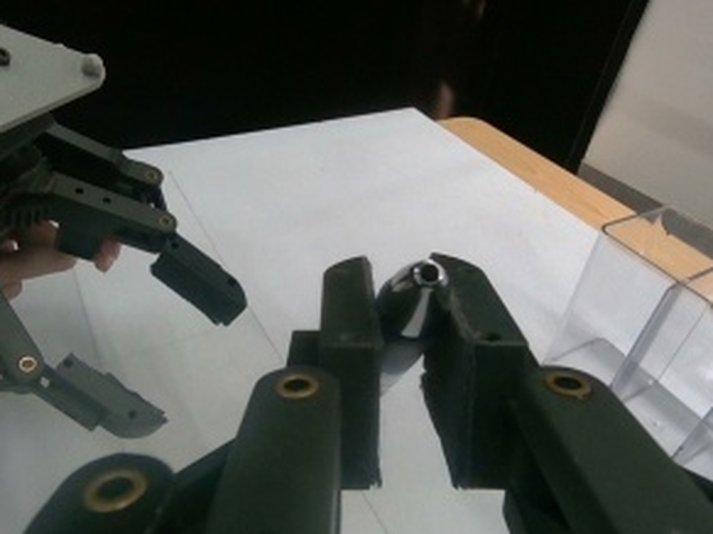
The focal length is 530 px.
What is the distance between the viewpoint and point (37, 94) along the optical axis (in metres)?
0.147

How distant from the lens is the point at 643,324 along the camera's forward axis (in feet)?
0.825

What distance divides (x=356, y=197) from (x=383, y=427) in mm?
230

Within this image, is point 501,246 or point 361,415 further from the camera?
point 501,246

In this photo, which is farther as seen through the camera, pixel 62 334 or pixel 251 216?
pixel 251 216

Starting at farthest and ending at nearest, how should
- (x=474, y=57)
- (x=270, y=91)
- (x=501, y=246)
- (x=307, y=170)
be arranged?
(x=474, y=57)
(x=270, y=91)
(x=307, y=170)
(x=501, y=246)

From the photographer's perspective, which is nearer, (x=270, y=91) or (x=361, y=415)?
(x=361, y=415)

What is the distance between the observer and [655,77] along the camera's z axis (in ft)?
5.268

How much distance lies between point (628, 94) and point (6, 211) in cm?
188.1

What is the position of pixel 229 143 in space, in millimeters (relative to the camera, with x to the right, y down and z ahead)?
(-123, -120, 515)

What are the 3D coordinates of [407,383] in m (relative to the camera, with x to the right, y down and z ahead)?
(0.029, 0.066, 0.302)

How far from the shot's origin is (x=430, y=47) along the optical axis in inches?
57.56

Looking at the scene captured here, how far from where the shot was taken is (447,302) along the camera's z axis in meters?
0.090

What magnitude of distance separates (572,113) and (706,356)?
125.8 centimetres

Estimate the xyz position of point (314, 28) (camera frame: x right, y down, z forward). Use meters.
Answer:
(-0.092, -0.528, 1.177)

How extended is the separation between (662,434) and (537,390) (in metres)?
0.239

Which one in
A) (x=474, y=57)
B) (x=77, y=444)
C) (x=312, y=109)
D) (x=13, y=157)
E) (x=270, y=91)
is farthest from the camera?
(x=474, y=57)

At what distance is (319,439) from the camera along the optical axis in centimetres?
6.0

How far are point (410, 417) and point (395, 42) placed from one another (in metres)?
1.275

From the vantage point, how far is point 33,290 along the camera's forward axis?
0.332 m

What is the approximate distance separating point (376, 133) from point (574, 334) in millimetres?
335

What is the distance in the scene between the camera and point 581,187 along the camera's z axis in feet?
1.821

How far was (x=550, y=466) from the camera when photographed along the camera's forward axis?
2.40 inches
